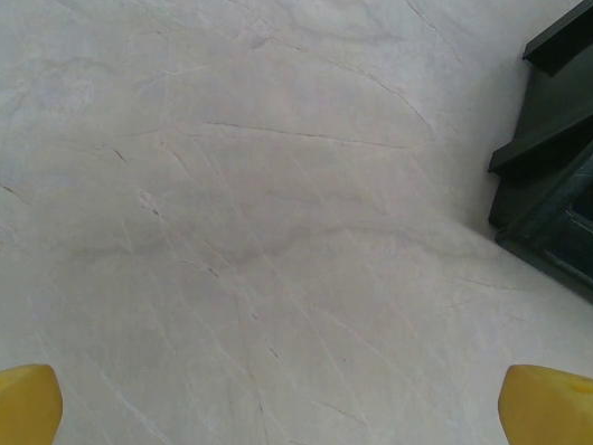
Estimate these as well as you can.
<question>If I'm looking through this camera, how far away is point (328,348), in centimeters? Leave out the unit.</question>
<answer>17.8</answer>
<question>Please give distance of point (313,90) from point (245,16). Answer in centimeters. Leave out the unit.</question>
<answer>4.9</answer>
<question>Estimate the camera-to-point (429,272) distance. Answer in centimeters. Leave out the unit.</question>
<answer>20.6</answer>
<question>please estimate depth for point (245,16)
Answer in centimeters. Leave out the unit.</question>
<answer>21.2</answer>
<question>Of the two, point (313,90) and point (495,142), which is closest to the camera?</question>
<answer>point (313,90)</answer>
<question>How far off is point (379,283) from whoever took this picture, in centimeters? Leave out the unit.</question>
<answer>19.5</answer>
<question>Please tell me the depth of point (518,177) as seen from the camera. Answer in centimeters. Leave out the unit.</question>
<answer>21.9</answer>
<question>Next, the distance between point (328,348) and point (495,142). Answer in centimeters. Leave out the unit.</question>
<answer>15.2</answer>
